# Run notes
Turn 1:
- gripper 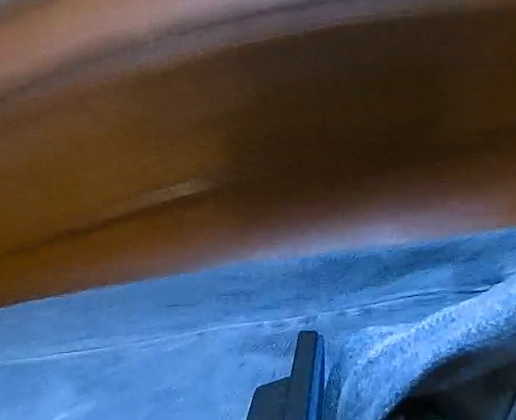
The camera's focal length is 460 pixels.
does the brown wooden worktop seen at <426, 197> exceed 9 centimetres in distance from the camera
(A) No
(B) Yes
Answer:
(B) Yes
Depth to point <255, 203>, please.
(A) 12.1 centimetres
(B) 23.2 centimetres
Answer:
(B) 23.2 centimetres
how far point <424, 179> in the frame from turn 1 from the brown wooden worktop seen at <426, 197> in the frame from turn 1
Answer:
1.0 centimetres.
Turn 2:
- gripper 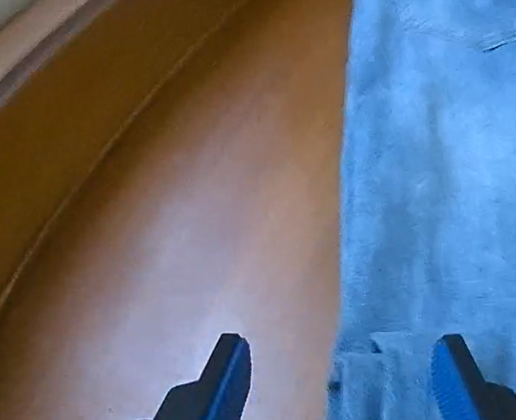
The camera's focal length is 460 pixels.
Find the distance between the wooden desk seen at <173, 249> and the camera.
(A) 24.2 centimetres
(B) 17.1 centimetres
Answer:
(A) 24.2 centimetres
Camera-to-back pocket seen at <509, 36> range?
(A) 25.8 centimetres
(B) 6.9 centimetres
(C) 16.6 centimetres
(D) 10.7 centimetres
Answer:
(A) 25.8 centimetres
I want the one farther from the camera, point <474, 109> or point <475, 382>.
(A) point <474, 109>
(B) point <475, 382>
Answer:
(A) point <474, 109>
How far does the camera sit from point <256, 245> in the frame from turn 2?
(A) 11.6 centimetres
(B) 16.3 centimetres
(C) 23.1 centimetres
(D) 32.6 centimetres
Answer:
(C) 23.1 centimetres
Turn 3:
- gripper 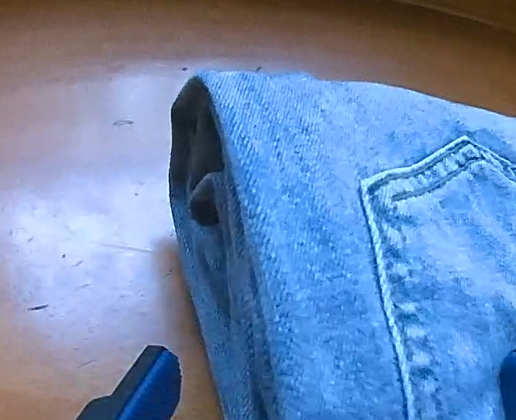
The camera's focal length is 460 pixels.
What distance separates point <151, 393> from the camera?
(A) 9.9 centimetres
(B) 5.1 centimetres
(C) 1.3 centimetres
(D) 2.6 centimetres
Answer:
(A) 9.9 centimetres
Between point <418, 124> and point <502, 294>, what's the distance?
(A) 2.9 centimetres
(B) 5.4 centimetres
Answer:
(B) 5.4 centimetres
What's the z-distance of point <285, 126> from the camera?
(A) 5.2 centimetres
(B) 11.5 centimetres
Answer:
(B) 11.5 centimetres
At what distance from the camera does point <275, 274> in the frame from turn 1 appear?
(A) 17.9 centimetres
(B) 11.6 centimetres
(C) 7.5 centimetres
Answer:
(A) 17.9 centimetres
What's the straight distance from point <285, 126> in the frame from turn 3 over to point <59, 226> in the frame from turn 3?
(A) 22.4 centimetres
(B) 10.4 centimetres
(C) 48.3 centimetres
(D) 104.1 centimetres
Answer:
(B) 10.4 centimetres
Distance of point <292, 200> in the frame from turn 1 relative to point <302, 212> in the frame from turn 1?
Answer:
0.8 centimetres.
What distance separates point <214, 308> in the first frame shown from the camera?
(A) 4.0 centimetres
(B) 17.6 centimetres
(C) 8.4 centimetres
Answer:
(B) 17.6 centimetres
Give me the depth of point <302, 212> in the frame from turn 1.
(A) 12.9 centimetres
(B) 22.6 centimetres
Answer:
(B) 22.6 centimetres
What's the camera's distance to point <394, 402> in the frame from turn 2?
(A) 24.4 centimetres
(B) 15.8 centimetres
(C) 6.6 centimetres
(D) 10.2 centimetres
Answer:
(B) 15.8 centimetres
